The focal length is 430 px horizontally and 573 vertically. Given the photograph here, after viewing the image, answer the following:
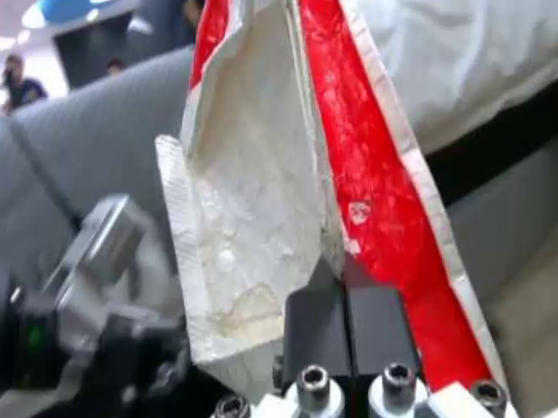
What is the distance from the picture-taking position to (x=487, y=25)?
0.781 meters

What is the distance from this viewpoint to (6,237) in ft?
1.812

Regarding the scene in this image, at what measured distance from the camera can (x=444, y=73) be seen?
743 mm

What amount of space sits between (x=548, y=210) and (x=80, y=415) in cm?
106.2

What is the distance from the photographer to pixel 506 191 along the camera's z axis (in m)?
0.907

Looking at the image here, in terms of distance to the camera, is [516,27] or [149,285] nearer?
[149,285]

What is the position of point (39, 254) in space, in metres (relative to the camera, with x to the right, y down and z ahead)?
(-0.307, 0.044, 0.562)

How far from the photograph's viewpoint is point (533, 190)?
3.120ft

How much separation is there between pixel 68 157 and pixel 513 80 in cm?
78.1

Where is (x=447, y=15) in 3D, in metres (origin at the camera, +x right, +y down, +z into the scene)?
(0.308, -0.265, 0.762)

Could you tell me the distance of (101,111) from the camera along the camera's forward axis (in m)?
0.594

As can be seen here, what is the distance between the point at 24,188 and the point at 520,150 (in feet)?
3.101

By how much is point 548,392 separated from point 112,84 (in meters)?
0.759

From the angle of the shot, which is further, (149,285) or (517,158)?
(517,158)

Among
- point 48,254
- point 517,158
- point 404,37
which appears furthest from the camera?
point 517,158

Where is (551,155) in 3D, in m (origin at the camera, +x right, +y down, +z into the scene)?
(0.663, -0.098, 0.988)

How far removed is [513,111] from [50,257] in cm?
88.0

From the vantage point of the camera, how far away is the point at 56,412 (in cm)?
62.8

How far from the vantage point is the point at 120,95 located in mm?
605

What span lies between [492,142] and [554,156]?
280mm

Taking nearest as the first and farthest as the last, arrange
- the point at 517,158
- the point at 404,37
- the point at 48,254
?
1. the point at 48,254
2. the point at 404,37
3. the point at 517,158

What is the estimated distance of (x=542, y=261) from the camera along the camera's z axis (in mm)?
938

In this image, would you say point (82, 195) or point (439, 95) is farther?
point (439, 95)
